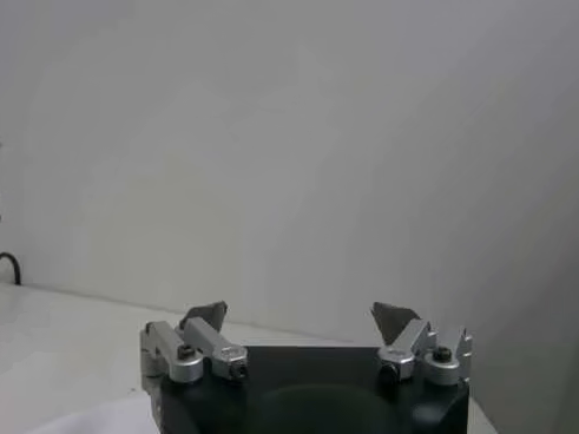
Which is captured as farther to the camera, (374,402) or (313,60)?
(313,60)

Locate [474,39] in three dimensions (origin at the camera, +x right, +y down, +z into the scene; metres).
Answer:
(0.233, -0.223, 0.487)

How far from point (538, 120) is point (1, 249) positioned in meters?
0.785

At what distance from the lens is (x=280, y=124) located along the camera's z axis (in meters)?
0.521

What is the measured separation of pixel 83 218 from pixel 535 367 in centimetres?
69.2

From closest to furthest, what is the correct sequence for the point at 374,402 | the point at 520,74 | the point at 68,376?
the point at 374,402
the point at 68,376
the point at 520,74

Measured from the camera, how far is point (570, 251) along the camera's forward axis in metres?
0.525

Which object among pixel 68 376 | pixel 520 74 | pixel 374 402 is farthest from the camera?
pixel 520 74

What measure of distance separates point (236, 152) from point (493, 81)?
34.6cm

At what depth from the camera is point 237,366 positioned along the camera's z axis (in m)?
0.141

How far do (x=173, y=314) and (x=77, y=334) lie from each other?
135 mm

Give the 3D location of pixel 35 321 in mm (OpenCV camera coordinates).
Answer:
(-329, 135, 490)

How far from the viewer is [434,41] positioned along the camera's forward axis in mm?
491

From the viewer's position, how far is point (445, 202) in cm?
52.3

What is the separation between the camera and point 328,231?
541mm

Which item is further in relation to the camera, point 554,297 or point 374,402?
point 554,297

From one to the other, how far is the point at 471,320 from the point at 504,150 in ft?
0.781

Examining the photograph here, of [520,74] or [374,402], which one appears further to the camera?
[520,74]

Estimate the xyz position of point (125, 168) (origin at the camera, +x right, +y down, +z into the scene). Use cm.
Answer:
(-23.4, -7.0, 54.6)

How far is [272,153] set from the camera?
52.8 centimetres

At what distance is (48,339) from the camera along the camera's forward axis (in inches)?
17.90

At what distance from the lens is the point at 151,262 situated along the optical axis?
0.567 m

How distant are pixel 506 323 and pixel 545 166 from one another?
22.1 centimetres
